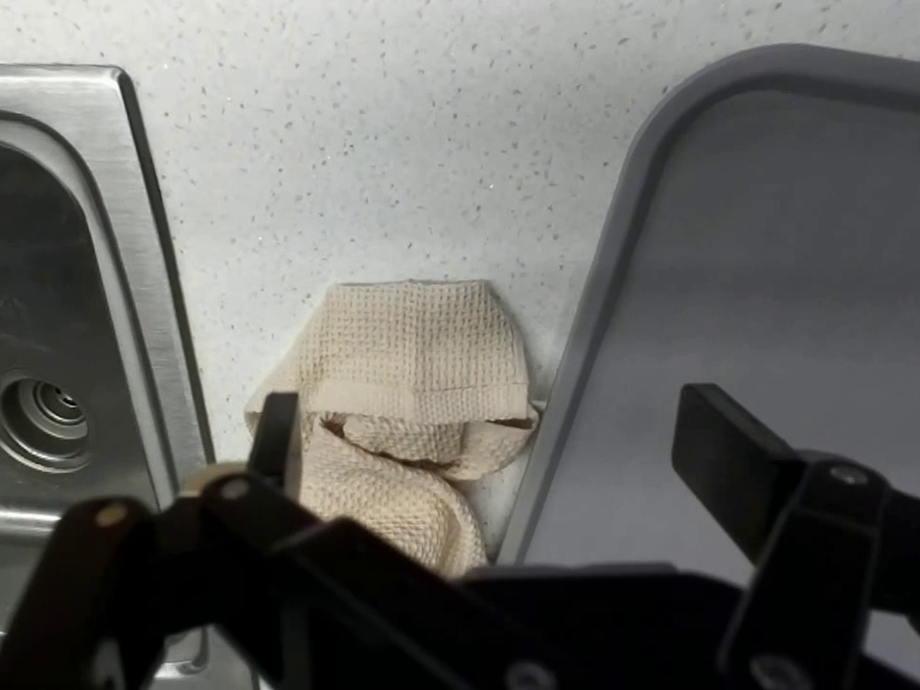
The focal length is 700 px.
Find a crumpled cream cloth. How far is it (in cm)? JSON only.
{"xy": [408, 356], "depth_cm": 36.6}
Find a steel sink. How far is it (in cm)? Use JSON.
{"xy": [149, 241], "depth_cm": 38.4}
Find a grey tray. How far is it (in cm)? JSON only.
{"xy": [819, 241], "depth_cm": 32.9}
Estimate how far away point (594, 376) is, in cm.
38.0
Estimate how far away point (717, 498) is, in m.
0.145
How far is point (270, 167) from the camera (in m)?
0.357
